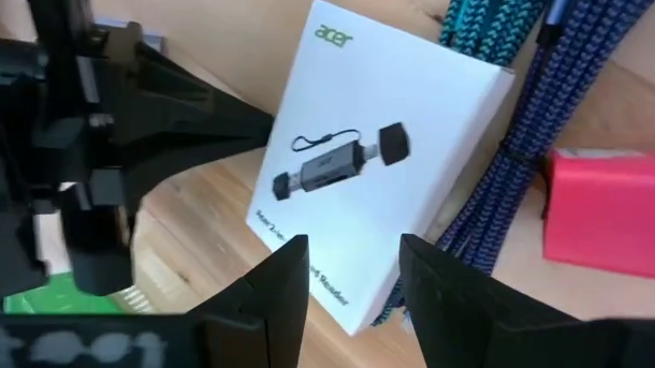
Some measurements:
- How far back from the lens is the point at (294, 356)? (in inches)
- 3.2 in
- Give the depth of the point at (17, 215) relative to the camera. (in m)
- 0.109 m
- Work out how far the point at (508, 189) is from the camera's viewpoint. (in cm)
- 12.2 cm
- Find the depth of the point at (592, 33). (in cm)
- 10.0 cm
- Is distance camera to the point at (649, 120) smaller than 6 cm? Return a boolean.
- false
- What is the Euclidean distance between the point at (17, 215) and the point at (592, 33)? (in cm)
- 18.3 cm
